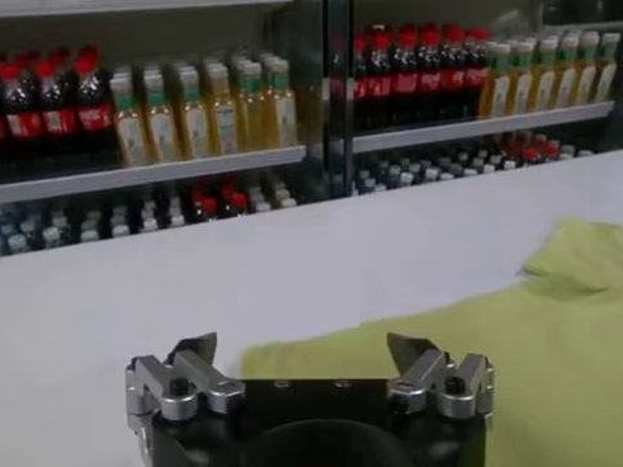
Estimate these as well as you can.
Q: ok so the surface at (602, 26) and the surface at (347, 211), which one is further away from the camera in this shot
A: The farther one is the surface at (602, 26).
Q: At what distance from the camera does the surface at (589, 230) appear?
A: 46.8 centimetres from the camera.
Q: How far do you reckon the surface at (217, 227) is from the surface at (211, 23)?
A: I'd say 88.6 centimetres.
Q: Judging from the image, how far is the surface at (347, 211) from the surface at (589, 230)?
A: Just about 25.9 centimetres.
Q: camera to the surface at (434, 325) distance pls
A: It's about 33.7 centimetres away.
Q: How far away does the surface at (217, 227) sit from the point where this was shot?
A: That's 48.6 centimetres.
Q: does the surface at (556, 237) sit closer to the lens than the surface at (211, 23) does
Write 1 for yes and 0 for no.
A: 1
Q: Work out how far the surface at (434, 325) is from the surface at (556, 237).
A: Approximately 20.5 centimetres.
